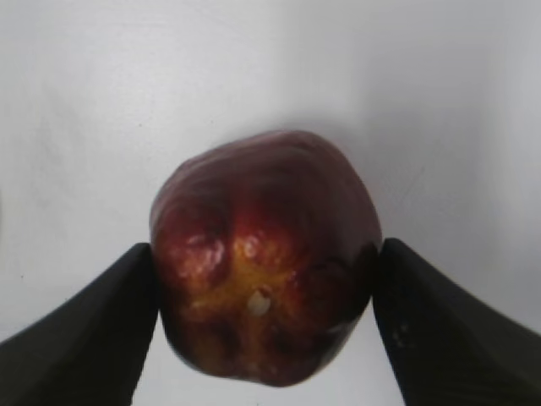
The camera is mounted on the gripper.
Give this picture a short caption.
Dark red fruit between gripper fingers
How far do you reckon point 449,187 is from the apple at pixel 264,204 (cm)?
9.8cm
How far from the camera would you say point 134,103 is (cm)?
15.1cm
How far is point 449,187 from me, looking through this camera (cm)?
16.3cm
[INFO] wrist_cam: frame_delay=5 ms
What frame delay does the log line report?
The log line reports a frame delay of 5 ms.
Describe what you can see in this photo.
A shiny, dark red, lumpy round object that looks like an apple is in the middle of the view. Two dark gripper fingers reach in from the lower left and lower right, on either side of it. The surface behind is plain and pale.
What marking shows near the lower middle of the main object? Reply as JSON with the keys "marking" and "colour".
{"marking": "patch with a small pale spot", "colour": "yellowish orange"}
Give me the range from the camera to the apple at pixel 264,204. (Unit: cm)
9.6cm
